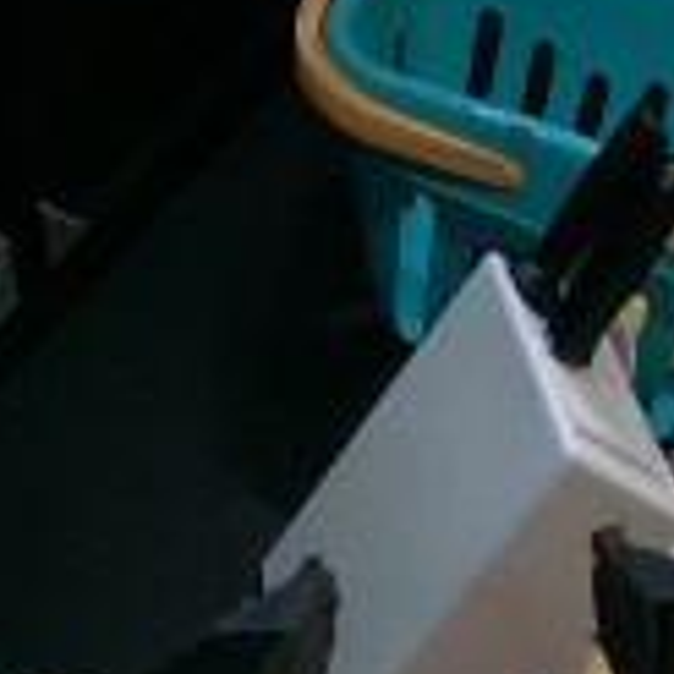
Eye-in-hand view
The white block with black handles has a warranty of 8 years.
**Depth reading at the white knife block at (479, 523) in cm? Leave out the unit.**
25.2

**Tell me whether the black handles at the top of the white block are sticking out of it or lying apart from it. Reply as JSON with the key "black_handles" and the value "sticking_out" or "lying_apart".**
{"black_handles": "sticking_out"}

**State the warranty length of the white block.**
8 years

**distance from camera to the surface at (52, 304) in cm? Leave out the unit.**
45.2

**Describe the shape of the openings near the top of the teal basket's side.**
Elongated slots with rounded ends

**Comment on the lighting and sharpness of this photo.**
The photo is dimly lit and rather blurry, with a very dark background.

